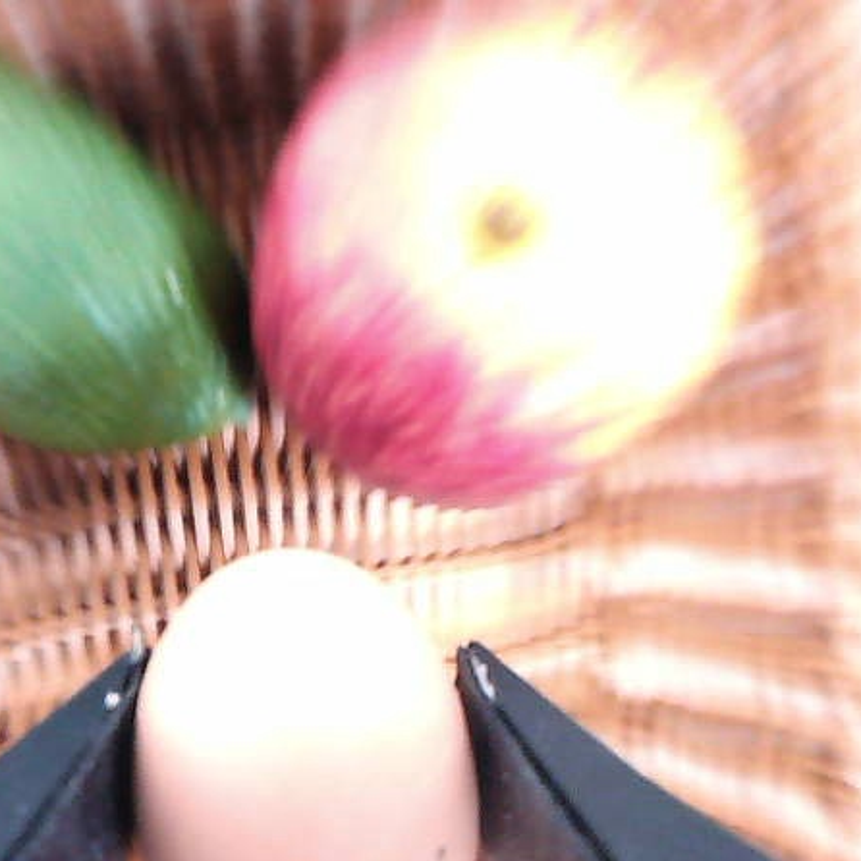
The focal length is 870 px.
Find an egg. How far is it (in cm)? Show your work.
Location: (307, 773)
Endpoints: (136, 738), (468, 738)
Size in the image = 468 - 136 = 332 px
True size ≈ 4.0 cm
Depth = focal length × true size / size in the image = 870 × 4.0 / 332 = 10.5 cm
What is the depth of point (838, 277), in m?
0.135
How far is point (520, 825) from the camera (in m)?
0.095
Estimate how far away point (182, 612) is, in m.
0.109
